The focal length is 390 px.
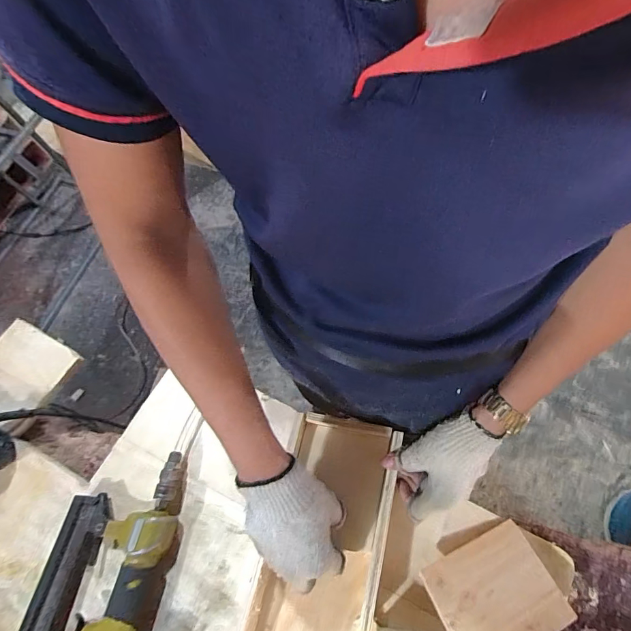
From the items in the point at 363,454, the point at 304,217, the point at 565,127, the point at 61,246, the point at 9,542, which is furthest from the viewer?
the point at 61,246

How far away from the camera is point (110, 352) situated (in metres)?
1.492

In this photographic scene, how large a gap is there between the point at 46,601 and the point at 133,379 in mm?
1062

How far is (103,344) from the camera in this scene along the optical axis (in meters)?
1.507

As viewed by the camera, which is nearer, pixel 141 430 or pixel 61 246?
pixel 141 430

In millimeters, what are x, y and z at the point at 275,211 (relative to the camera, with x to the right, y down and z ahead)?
(-24, -73, 285)

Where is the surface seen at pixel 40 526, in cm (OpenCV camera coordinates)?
(-33.5, 26.6, 53.1)

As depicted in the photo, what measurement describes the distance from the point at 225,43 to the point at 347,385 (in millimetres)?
297

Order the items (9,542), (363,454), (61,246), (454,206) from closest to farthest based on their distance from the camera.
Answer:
1. (454,206)
2. (363,454)
3. (9,542)
4. (61,246)

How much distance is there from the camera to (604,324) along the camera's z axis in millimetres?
309

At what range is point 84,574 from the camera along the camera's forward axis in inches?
19.46

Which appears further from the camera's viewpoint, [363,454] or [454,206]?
[363,454]

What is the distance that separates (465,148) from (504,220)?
0.162 ft

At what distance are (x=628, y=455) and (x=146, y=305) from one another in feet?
4.504

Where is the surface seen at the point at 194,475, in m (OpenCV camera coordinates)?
(-0.150, 0.211, 0.525)

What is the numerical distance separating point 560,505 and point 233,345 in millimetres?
1168

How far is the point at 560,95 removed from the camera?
6.01 inches

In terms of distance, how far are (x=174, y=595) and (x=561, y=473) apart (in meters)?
1.113

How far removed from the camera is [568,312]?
319 mm

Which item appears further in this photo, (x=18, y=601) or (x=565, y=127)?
(x=18, y=601)

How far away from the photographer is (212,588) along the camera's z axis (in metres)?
0.466

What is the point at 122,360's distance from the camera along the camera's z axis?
4.881 feet

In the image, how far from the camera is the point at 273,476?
0.357 meters
